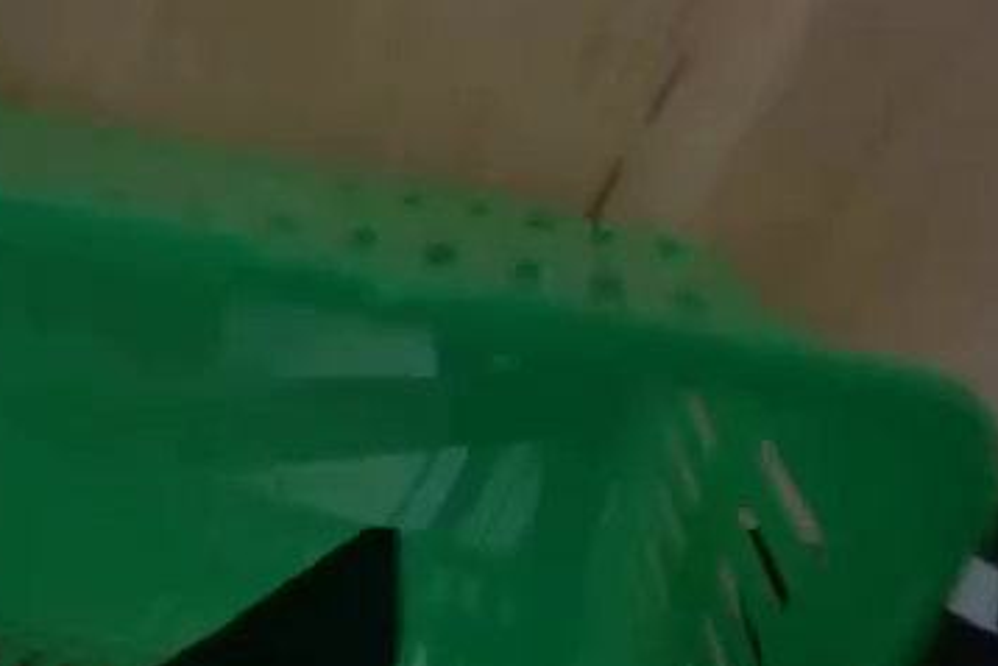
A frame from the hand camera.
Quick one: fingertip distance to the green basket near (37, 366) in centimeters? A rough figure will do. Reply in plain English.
The Euclidean distance from the gripper fingertips to the green basket near (37, 366) is 9 centimeters.

